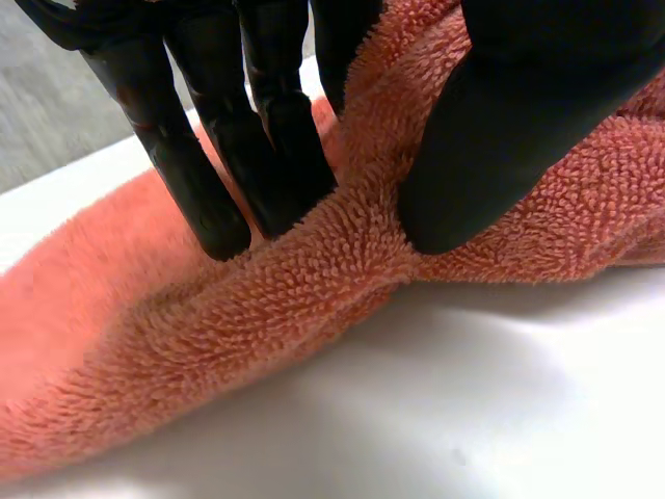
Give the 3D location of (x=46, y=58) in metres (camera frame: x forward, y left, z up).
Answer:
(0.502, 0.357, 0.241)

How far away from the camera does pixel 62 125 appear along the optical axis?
0.528 metres

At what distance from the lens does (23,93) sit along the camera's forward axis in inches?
19.40

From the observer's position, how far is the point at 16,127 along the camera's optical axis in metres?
0.494

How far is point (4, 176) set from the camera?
49.5cm

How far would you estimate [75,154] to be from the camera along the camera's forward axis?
21.42 inches

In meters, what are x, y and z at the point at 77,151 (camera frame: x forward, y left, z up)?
(0.544, 0.345, 0.137)

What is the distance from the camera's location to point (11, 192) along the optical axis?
47.0cm

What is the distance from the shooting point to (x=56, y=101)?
0.518m

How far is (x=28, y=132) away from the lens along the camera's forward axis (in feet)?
1.651

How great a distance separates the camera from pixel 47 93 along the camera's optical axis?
50.9cm
